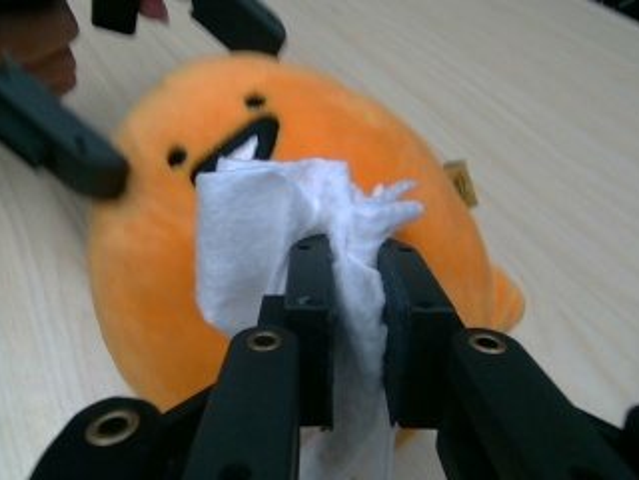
(1) Camera distance of the point at (x=184, y=131)?
Solution: about 4.5 inches
(2) How far off is the point at (x=246, y=101) from whoever took this picture?
Solution: about 4.7 inches
(3) For my depth test, please say which of the point at (x=342, y=459) and the point at (x=622, y=125) is the farther object.
Solution: the point at (x=622, y=125)
(4) how far between the point at (x=266, y=89) and the point at (x=186, y=177)
Solution: about 1.3 inches
